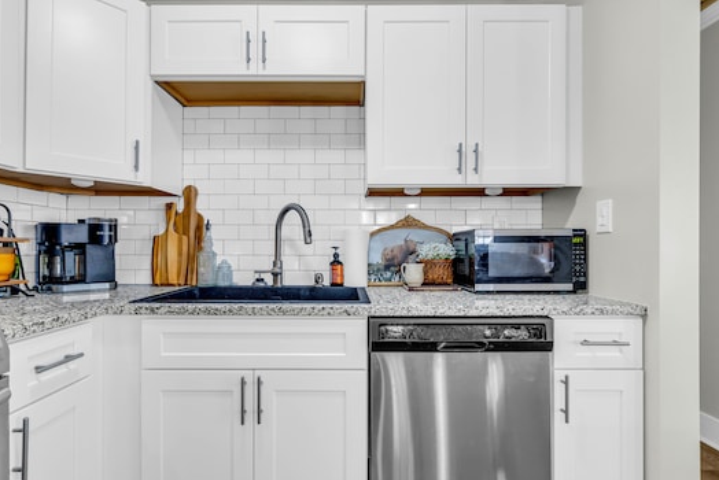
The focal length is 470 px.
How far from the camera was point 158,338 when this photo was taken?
5.36 ft

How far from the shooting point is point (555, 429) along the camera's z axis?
1624 millimetres

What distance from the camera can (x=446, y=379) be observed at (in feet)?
5.26

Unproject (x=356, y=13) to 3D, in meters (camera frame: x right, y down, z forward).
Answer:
(-0.02, -0.98, 2.05)

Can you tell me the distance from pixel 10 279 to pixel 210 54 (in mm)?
1209

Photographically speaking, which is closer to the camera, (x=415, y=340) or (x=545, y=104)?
(x=415, y=340)

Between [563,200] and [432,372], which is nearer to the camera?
[432,372]

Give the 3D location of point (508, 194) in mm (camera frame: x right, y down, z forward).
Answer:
(751, -231, 2409)

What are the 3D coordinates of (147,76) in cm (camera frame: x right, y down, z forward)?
(-92, -71, 203)

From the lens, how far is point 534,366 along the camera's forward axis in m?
1.61

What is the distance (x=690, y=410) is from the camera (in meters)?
1.57

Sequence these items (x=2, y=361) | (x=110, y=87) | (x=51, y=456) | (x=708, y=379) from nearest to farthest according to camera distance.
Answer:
(x=2, y=361) → (x=51, y=456) → (x=110, y=87) → (x=708, y=379)

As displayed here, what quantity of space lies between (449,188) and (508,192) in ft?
1.26

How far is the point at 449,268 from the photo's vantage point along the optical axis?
2.26 meters

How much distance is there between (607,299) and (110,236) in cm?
210

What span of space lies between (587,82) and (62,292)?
7.87ft

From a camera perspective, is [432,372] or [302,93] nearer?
[432,372]

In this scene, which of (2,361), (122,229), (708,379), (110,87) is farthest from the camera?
(708,379)

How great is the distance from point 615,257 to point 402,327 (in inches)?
34.9

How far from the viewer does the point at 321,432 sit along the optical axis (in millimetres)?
1624

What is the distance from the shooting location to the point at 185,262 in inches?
91.3

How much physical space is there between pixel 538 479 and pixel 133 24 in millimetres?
2364

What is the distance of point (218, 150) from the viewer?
241 centimetres
